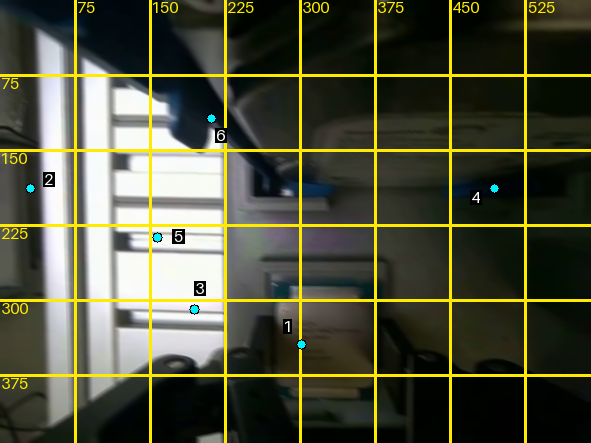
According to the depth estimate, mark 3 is 184 millimeters from the camera.
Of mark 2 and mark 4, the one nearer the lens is mark 4.
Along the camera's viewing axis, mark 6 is 56 millimeters out.
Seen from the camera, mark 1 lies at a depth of 139 millimeters.
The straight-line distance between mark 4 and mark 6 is 134 millimeters.
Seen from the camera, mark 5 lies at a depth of 183 millimeters.
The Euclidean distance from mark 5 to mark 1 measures 93 millimeters.
